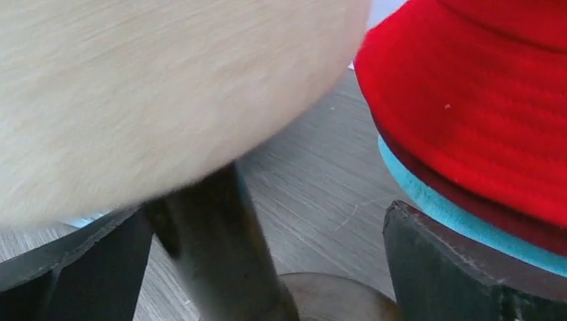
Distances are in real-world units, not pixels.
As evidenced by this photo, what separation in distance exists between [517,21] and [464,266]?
9.7cm

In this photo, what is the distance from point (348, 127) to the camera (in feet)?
1.369

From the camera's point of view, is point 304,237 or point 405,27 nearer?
point 405,27

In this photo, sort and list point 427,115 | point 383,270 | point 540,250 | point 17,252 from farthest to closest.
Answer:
point 17,252, point 383,270, point 427,115, point 540,250

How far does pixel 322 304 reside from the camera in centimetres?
25.2

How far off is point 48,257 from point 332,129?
345mm

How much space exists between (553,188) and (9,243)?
1.331 feet

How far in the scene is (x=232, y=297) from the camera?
12.8 centimetres

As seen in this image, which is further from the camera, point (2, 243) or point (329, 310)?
point (2, 243)

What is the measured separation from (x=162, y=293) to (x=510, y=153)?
24.1cm

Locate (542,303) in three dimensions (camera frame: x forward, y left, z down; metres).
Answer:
(0.064, -0.038, 0.021)

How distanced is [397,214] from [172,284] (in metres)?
0.217

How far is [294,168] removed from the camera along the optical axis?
38.4cm

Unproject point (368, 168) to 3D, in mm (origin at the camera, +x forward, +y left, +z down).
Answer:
(366, -71, 6)

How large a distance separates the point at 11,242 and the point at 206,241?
0.343m

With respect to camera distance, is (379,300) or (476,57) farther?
(379,300)

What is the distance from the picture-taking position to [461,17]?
165 millimetres

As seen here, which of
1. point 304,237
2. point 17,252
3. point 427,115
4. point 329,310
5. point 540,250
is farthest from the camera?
point 17,252

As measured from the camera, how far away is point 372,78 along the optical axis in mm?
205

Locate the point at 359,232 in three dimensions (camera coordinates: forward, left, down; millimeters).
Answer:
(313, -54, 51)

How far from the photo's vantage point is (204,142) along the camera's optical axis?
2.50 inches

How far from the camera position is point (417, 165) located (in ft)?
0.597

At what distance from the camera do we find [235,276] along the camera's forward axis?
12.4 centimetres
